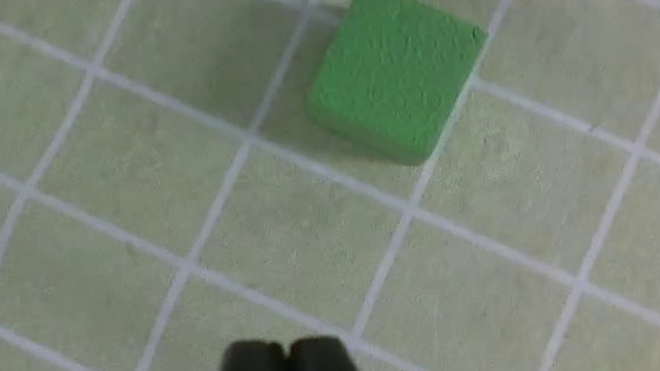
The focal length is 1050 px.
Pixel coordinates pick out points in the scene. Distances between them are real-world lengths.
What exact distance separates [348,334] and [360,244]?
24mm

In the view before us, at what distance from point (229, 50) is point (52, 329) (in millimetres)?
91

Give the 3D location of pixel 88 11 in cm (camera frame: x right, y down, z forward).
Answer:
(-6.8, -4.9, 29.3)

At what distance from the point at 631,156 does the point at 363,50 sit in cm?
8.4

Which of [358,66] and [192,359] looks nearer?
[358,66]

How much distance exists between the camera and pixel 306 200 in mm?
290

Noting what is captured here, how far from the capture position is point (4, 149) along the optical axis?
0.946ft

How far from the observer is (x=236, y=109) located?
0.957 feet

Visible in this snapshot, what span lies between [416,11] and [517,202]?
6.4 cm

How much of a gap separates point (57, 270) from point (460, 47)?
12.4 cm

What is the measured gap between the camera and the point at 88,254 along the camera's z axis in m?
0.286

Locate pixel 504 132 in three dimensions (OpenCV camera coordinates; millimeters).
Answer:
(48, -15, 293)

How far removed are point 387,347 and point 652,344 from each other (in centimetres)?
6.9

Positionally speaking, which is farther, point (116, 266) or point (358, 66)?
point (116, 266)

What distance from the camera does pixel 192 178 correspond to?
28.9 centimetres

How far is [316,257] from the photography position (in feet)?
0.945

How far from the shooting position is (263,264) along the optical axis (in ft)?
0.942

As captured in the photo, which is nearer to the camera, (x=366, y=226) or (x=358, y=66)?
(x=358, y=66)

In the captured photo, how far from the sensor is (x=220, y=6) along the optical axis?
294 millimetres

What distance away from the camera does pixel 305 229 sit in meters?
0.289

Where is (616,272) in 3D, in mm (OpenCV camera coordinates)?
(76, 23, 290)
